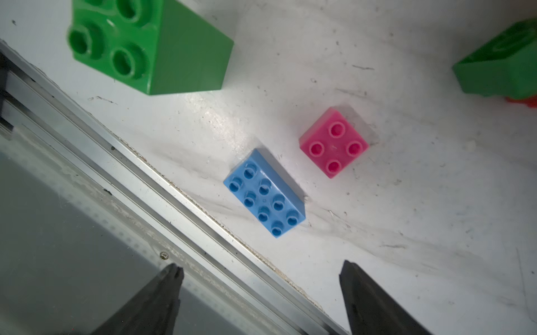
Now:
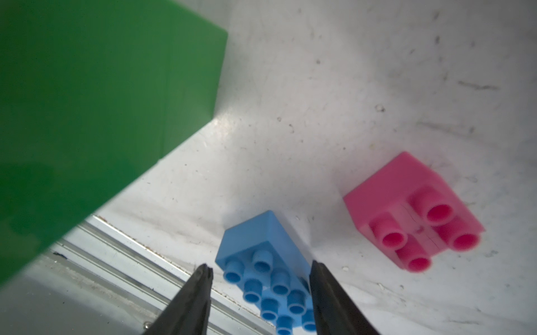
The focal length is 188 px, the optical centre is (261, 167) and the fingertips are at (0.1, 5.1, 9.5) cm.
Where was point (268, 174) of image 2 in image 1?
[252, 123]
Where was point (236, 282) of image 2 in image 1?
[236, 191]
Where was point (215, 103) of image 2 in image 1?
[223, 79]
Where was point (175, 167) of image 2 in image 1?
[196, 118]
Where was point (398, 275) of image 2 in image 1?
[341, 203]
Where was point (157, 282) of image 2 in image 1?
[174, 216]
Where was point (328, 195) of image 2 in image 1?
[289, 138]
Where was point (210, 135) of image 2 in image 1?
[218, 97]
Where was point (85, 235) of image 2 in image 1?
[128, 173]
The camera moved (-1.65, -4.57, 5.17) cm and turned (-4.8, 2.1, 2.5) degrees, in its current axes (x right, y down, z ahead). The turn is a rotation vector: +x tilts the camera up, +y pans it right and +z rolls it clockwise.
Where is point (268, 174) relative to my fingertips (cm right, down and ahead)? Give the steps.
Same point in image 1: (252, 123)
Lens distortion: small, but non-square pixels can throw off triangulation
Depth ~ 8.8 cm
Right of the camera = (x - centre x) * depth / focal length = (268 - 261) * 8.8 / 188 = 0.3 cm
Down from the camera = (y - centre y) * depth / focal length = (174 - 167) * 8.8 / 188 = 0.3 cm
From the fingertips = (right, down, depth) - fingertips = (0.3, 0.3, 8.8) - (0.1, 5.1, 9.5) = (0.2, -4.8, -0.7) cm
Between the fingers? no
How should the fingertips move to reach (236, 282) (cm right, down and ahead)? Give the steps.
Same point in image 1: (236, 191)
Lens distortion: small
With the camera's turn undone = (236, 191) rotated by (4.8, -2.1, -2.5) degrees = (230, 176)
Parallax in y = 176 - 282 = -106 px
Pixels from centre = 176 - 167 = 9 px
Depth = (focal length * move down - pixels from centre * move ahead) / parallax = (188 * (-4.57) - 9 * 5.17) / (-106) = (-859.16 - 46.53) / (-106) = -905.69 / (-106) = 8.5 cm
Right of the camera ~ -1.1 cm
Down from the camera ~ 4.9 cm
From the fingertips = (right, down, depth) - fingertips = (-1.1, 4.9, 8.5) - (0.1, 5.1, 9.5) = (-1.2, -0.2, -1.0) cm
Between the fingers? yes
